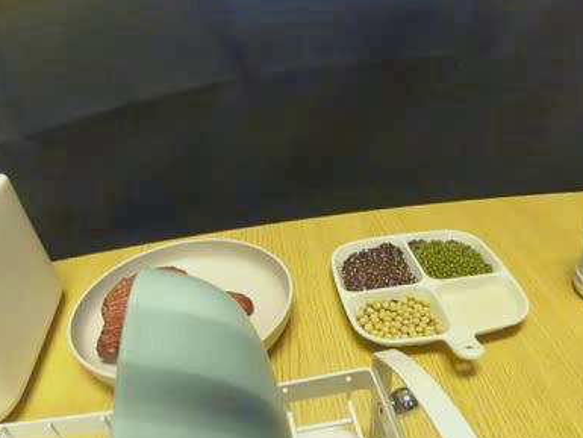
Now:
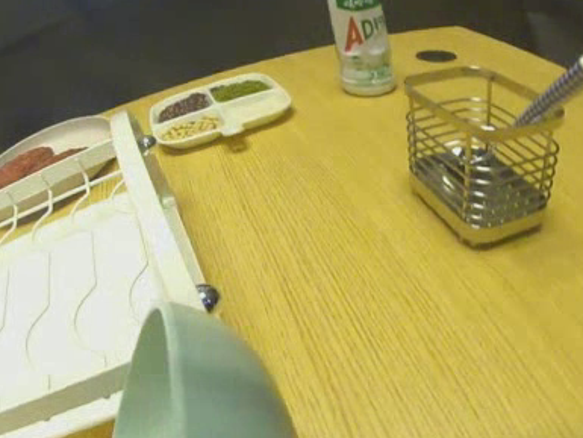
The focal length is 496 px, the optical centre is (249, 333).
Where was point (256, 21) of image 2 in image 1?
[446, 140]
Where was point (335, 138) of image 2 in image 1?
[581, 373]
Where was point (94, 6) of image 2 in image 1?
[267, 79]
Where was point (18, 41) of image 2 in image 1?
[163, 102]
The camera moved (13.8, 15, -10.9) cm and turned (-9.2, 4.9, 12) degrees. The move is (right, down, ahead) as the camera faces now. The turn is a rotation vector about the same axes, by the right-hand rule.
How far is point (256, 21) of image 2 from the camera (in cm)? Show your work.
Same point in image 1: (446, 140)
Lens distortion: too large to triangulate
Depth by eye ≈ 69.1 cm
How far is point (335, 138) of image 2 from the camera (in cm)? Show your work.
Same point in image 1: (581, 373)
Lens distortion: too large to triangulate
Depth by eye ≈ 44.3 cm
